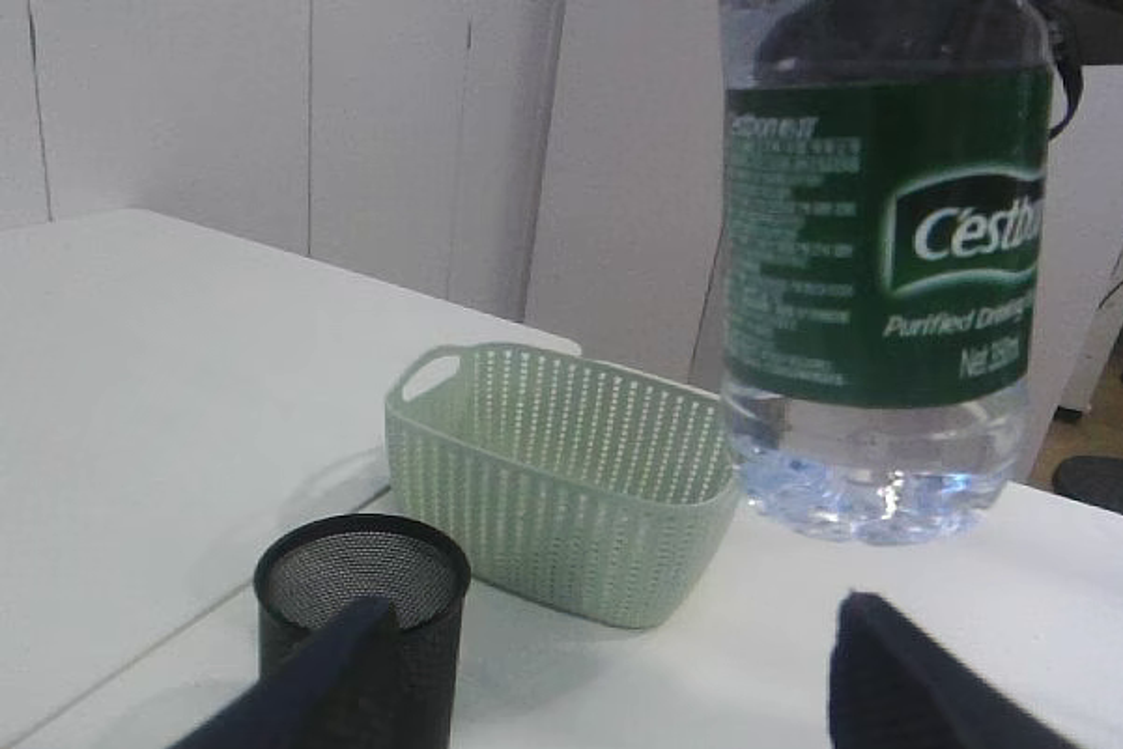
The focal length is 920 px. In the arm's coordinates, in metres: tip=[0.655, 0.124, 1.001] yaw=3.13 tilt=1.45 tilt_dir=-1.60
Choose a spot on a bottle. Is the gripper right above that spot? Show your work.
Bottle: pixel (879, 279)
Where the gripper would land: below the image
Gap right in the image ≈ 0.039 m
Gap up in the image ≈ 0.057 m
Image right, in the arm's axes = (cos(yaw), sin(yaw)) = (cos(3.13), sin(3.13)) = (-1.000, 0.012)
Image up, in the arm's axes = (-sin(yaw), cos(yaw)) = (-0.012, -1.000)
Move = gap right · image right + gap up · image up = 0.039 · (-1.000, 0.012) + 0.057 · (-0.012, -1.000) = (-0.040, -0.057) m
Target = tip + move = (0.655, 0.124) + (-0.040, -0.057) = (0.615, 0.067) m
Length of the move = √((-0.040)² + (-0.057)²) = 0.070 m
Lined up (within 0.02 m)? 0.070 ≥ 0.02, so no
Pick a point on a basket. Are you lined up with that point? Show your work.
Basket: pixel (559, 477)
Where the gripper would land: below the image
Gap right in the image ≈ 0.001 m
Gap up in the image ≈ 0.311 m
Image right, in the arm's axes = (cos(yaw), sin(yaw)) = (cos(3.13), sin(3.13)) = (-1.000, 0.012)
Image up, in the arm's axes = (-sin(yaw), cos(yaw)) = (-0.012, -1.000)
Move = gap right · image right + gap up · image up = 0.001 · (-1.000, 0.012) + 0.311 · (-0.012, -1.000) = (-0.005, -0.311) m
Target = tip + move = (0.655, 0.124) + (-0.005, -0.311) = (0.650, -0.187) m
Length of the move = √((-0.005)² + (-0.311)²) = 0.311 m
Lined up (within 0.02 m)? 0.311 ≥ 0.02, so no
